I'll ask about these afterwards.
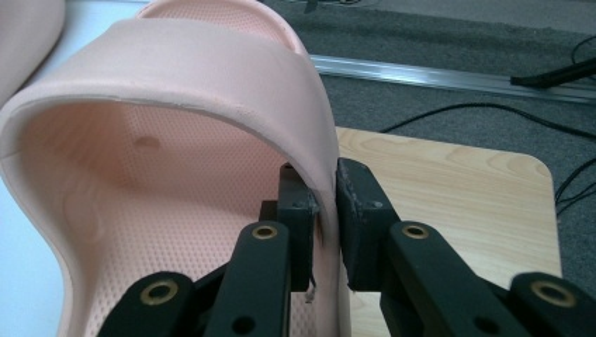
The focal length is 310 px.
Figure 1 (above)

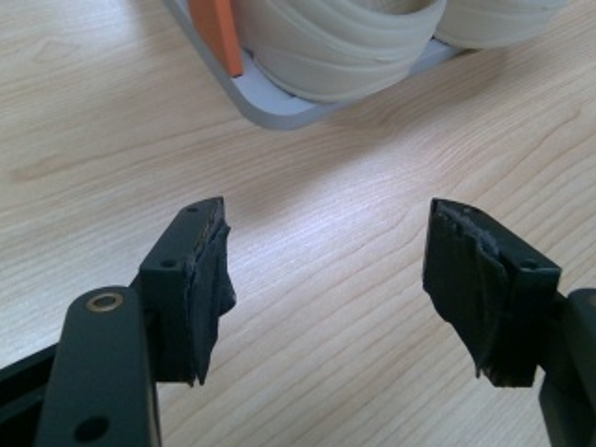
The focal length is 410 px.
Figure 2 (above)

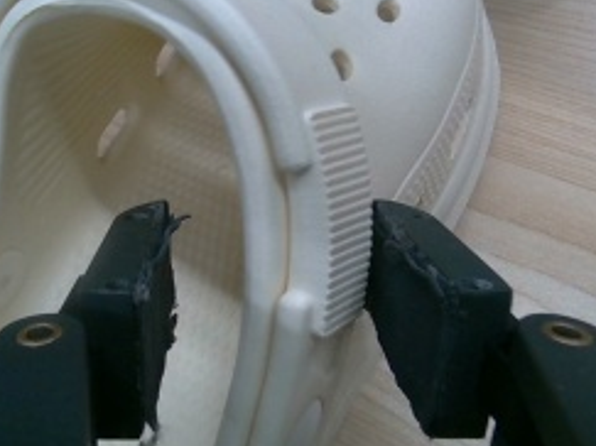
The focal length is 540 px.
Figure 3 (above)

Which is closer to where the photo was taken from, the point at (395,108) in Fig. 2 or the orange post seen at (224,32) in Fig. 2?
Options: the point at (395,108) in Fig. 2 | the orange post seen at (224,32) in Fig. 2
the orange post seen at (224,32) in Fig. 2
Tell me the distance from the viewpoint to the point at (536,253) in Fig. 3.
0.5 feet
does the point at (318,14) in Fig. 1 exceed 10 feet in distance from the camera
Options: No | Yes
No
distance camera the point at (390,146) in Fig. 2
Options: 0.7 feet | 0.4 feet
0.7 feet
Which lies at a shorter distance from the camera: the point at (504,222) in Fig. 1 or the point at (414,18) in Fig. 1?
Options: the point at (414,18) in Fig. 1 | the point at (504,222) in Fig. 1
the point at (504,222) in Fig. 1
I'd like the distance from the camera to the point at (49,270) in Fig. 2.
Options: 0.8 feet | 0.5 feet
0.5 feet
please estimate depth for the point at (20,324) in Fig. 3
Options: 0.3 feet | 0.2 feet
0.2 feet
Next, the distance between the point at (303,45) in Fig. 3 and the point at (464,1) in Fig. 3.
0.2 feet
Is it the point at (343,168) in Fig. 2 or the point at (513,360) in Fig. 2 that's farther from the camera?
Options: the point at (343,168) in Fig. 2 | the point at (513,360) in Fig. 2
the point at (343,168) in Fig. 2
